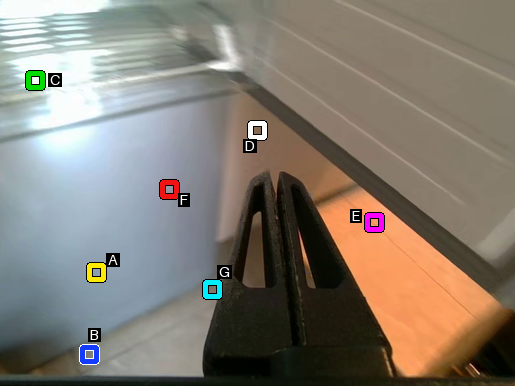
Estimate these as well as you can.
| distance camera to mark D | 85 centimeters |
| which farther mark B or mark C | mark B |
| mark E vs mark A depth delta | 77 centimeters |
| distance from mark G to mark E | 81 centimeters |
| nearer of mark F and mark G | mark F |
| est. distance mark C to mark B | 82 centimeters |
